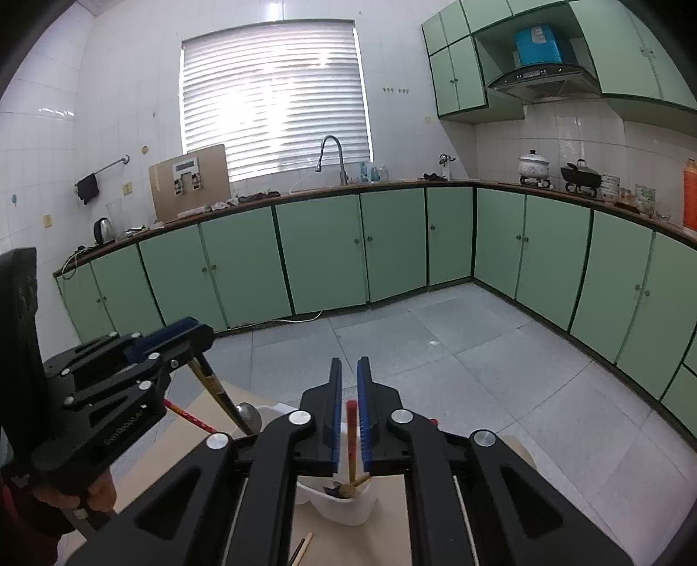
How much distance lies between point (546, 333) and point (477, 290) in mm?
676

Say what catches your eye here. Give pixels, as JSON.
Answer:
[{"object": "red-tipped chopstick", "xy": [350, 436]}]

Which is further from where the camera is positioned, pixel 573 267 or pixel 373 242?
pixel 373 242

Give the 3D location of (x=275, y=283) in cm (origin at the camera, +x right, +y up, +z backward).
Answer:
(-43.0, 7.5, -153.5)

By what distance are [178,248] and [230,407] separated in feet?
4.697

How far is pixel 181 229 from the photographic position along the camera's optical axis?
1254 mm

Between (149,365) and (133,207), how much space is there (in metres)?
2.187

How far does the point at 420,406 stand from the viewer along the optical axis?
3.209ft

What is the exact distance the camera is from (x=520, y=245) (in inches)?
54.40

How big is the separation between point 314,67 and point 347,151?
792 mm

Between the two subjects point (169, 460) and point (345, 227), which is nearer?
point (169, 460)

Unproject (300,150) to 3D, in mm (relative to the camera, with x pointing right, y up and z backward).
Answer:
(-355, 1079, -1753)

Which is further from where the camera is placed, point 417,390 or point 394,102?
point 394,102

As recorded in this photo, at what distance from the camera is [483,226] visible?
5.542 ft

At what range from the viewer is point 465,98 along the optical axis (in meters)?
1.473

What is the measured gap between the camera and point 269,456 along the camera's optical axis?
2.42 inches

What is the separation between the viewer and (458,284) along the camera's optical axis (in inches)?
77.39

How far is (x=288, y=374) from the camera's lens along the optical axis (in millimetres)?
1237
